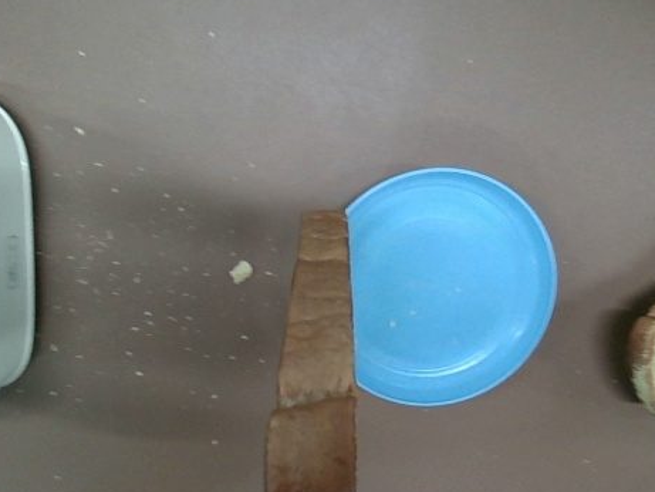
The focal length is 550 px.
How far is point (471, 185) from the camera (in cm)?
42.8
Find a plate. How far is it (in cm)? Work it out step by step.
Pixel: (453, 265)
Endpoints: (447, 169), (460, 400)
Apparent size = √((460 - 447)² + (400 - 169)²) = 231 px
True size ≈ 19.6 cm
Depth = focal length · true size / apparent size = 550 · 19.6 / 231 = 46.7 cm
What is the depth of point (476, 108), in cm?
42.7
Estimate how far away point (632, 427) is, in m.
0.52
